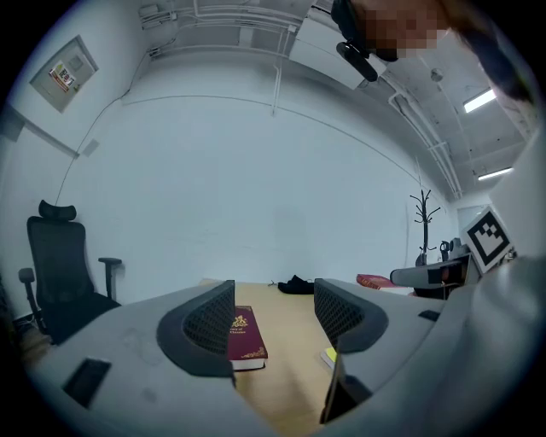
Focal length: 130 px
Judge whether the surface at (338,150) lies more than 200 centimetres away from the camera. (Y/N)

N.

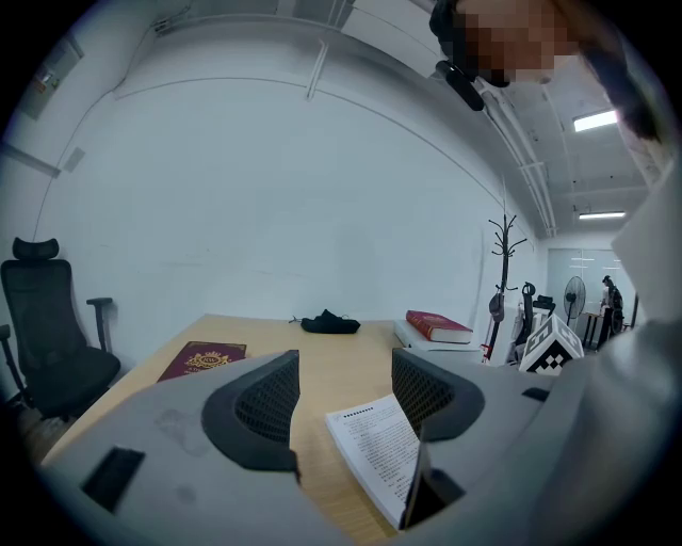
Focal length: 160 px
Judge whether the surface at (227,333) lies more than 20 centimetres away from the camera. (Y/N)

Y.

